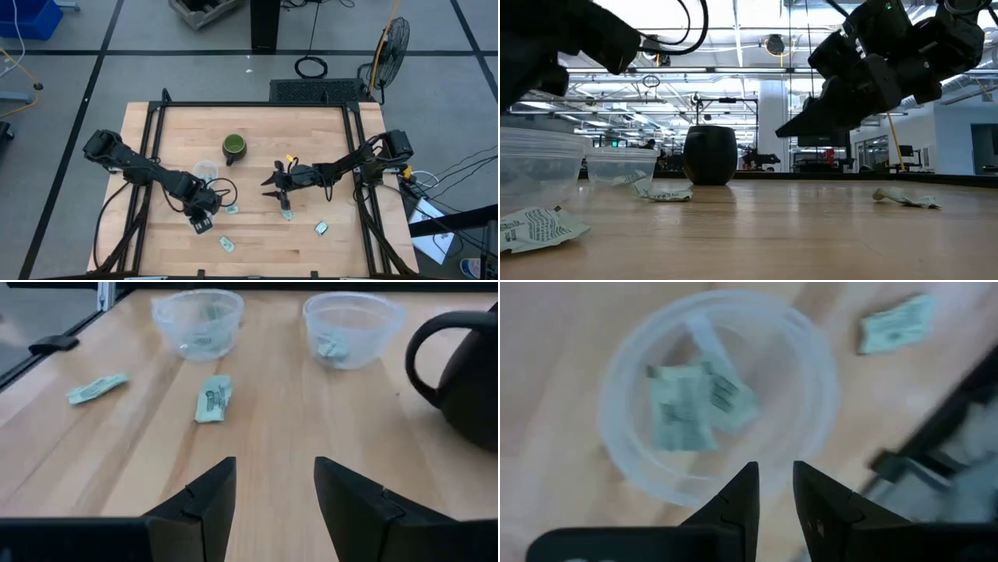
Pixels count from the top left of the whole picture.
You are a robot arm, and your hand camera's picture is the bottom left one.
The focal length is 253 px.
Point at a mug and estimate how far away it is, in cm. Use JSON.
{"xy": [466, 375], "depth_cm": 17.7}
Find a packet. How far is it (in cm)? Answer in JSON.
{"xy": [214, 398], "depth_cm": 24.7}
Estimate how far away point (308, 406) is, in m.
0.241
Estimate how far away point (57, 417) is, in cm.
24.1
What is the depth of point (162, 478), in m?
0.189
